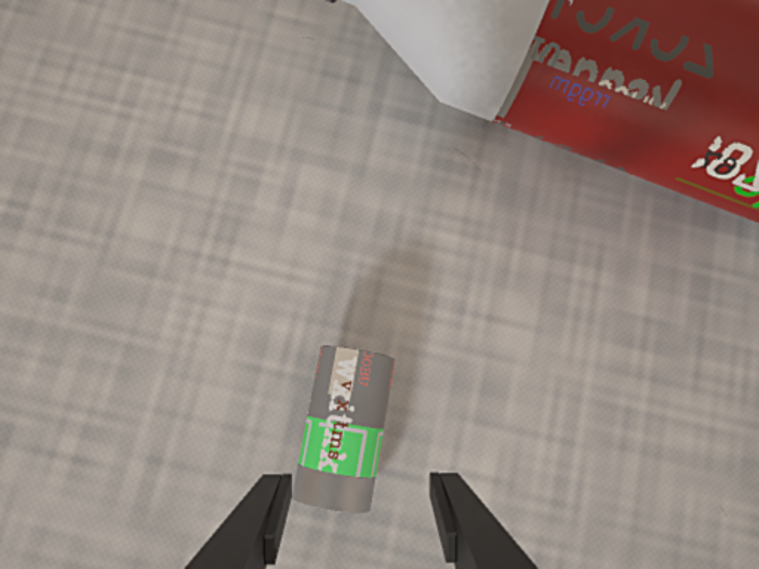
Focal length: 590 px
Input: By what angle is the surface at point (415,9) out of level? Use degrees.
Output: about 58°
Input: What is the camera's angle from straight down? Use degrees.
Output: about 12°
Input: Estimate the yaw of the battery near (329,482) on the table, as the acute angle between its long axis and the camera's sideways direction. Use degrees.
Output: about 80°
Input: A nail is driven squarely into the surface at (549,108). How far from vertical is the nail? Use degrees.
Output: about 75°
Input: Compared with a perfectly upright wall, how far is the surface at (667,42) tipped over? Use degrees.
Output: about 69°
